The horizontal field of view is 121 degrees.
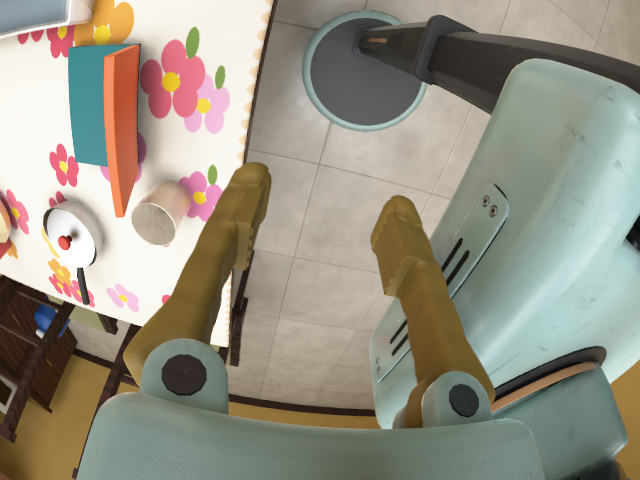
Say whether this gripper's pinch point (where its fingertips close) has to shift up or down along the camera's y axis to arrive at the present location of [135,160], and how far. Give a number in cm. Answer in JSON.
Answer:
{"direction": "up", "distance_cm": 11.6}

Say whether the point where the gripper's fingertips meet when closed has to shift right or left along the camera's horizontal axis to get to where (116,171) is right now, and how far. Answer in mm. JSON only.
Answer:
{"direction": "left", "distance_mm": 260}

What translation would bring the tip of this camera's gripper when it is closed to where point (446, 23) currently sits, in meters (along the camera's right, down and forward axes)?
(0.138, -0.225, 0.119)

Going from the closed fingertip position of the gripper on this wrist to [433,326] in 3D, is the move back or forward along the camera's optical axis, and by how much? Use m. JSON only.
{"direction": "back", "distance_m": 0.051}

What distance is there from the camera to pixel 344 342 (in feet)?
6.971

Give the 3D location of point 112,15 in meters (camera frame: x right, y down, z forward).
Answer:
(-0.330, -0.357, 0.305)

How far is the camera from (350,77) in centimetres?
87.1

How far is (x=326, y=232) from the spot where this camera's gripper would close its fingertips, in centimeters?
137.3

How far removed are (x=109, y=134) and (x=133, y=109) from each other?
0.111m

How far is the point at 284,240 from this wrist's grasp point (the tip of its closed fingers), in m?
1.417

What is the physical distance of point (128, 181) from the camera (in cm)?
38.0

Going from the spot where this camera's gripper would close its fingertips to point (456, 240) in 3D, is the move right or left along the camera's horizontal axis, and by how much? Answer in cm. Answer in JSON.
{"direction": "right", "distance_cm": 5.7}

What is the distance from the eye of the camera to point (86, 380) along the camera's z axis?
2.331 meters

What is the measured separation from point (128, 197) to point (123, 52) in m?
0.211

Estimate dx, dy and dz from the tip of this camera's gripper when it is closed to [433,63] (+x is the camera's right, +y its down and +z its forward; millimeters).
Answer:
(121, -176, 137)

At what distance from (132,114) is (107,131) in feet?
0.343

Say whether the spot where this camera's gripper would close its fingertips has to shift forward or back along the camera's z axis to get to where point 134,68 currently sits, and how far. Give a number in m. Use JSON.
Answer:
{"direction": "forward", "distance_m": 0.189}

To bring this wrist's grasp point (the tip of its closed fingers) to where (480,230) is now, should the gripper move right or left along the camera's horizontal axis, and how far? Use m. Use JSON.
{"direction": "right", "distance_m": 0.060}

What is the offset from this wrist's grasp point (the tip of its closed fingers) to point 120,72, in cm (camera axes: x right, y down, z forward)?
(-23.6, -18.3, 12.8)

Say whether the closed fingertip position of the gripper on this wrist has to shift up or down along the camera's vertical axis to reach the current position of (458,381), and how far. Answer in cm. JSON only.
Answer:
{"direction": "down", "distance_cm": 5.0}
